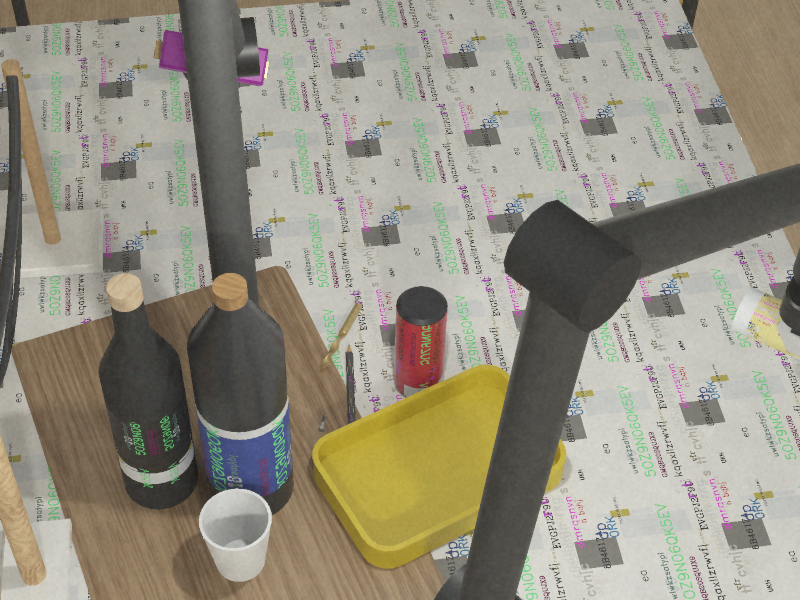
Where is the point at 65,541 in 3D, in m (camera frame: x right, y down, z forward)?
(-0.330, 0.238, 1.388)

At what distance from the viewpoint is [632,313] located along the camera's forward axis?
5.296ft

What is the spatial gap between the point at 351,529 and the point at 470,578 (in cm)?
31.0

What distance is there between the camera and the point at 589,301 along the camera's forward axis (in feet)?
2.794

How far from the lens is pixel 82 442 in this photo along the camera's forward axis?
1.482m

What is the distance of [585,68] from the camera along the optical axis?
1.895 meters

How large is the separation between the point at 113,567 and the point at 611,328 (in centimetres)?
61.0

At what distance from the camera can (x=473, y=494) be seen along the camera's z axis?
144.6cm

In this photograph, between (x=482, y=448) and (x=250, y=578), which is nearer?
(x=250, y=578)

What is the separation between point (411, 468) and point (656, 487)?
25.5 centimetres

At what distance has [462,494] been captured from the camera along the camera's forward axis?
4.743 feet

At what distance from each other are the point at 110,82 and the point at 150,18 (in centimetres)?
14.0

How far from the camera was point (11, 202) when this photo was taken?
1.402 m

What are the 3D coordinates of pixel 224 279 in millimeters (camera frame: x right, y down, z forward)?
(-152, -18, 1221)

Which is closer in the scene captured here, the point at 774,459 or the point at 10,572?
the point at 10,572

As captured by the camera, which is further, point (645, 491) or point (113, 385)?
point (645, 491)

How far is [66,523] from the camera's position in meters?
1.401
